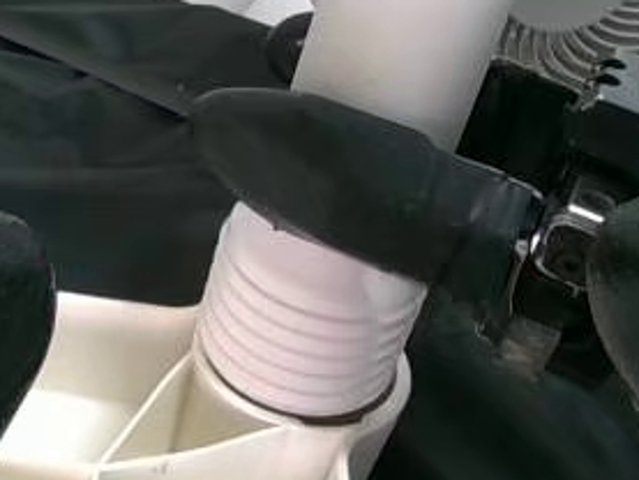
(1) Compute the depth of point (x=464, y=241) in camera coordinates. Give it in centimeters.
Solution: Around 16.8 cm.
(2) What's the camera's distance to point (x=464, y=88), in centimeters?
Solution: Point (x=464, y=88) sits about 18.7 cm away.
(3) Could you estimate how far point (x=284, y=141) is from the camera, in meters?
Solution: 0.176 m from the camera.
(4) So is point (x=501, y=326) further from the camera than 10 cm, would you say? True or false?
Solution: true
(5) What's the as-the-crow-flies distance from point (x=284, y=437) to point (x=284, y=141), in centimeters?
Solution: Roughly 8.2 cm in a straight line.
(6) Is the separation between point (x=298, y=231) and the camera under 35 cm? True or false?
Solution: true
